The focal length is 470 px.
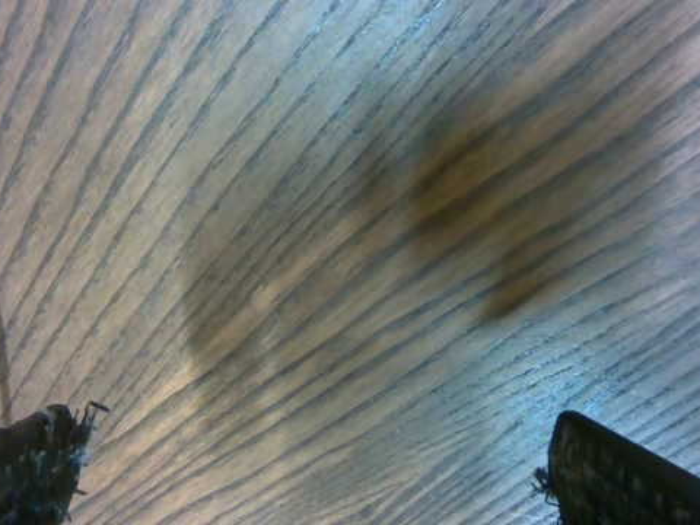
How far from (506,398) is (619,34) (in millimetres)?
91

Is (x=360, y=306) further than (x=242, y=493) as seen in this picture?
No

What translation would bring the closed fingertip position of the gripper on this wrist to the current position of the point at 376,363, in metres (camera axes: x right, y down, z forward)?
(0.013, -0.006, 0.040)

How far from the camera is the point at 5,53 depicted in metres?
0.125

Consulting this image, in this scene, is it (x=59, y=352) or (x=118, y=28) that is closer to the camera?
(x=118, y=28)

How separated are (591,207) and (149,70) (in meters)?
0.114

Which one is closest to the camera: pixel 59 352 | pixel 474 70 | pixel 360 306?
pixel 474 70

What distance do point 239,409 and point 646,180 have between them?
126 mm

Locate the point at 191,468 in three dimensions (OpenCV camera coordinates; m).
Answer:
(-0.054, 0.071, 0.159)

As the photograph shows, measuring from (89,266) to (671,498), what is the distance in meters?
0.148

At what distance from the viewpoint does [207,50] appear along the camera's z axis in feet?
0.380

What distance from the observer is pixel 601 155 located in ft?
0.357

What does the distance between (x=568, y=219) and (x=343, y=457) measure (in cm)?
9.4

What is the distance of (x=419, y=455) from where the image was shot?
0.464 feet

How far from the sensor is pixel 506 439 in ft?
0.442

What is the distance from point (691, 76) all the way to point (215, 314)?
129 mm

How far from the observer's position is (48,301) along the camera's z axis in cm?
14.8

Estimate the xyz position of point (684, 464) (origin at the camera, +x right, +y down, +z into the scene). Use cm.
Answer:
(8.7, 5.3, 12.8)

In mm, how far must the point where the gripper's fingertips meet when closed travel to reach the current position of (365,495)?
68

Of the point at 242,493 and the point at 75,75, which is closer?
the point at 75,75

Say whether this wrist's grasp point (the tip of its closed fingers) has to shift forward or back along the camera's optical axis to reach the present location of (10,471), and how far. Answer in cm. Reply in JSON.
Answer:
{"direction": "back", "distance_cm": 2.6}

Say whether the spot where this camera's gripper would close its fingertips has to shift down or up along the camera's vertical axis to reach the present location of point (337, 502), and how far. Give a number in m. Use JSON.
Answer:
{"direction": "down", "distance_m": 0.043}

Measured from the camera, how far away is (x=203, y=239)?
0.132 metres

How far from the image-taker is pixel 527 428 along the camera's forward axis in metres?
0.133

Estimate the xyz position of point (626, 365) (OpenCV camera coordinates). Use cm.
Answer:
(6.9, 2.6, 12.3)

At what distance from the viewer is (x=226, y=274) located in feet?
0.439

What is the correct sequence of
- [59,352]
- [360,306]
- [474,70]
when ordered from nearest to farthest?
[474,70] → [360,306] → [59,352]
